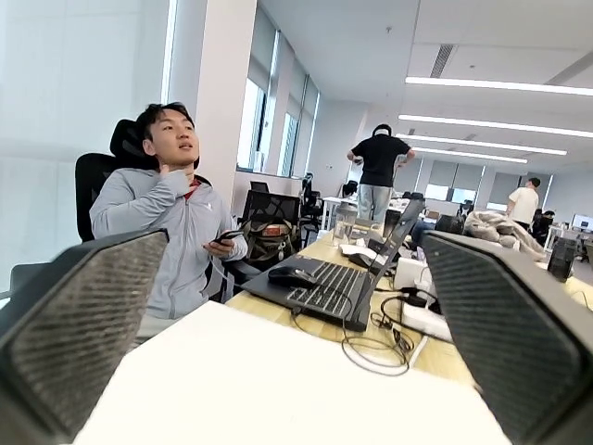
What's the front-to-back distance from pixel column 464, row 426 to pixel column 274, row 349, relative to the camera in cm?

8.7 cm

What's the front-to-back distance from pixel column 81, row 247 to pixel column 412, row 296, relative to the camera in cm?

56.9 cm

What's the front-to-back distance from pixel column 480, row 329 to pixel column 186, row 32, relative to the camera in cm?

126.9 cm

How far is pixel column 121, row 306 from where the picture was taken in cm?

6.8 cm

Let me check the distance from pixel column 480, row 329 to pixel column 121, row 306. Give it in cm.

8.4 cm

